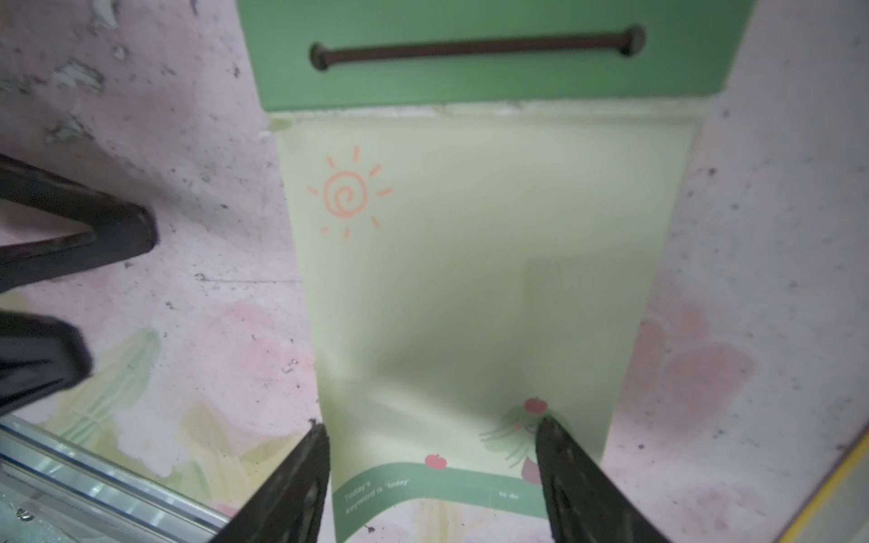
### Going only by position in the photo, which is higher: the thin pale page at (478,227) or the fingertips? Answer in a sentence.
The thin pale page at (478,227) is higher in the photo.

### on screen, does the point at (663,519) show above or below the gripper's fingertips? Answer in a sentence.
The point at (663,519) appears below the gripper's fingertips in the shot.

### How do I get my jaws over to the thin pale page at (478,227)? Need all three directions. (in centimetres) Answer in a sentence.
You'd move 1.1 centimeters to the right, 6.3 centimeters up and 0.8 centimeters forward.

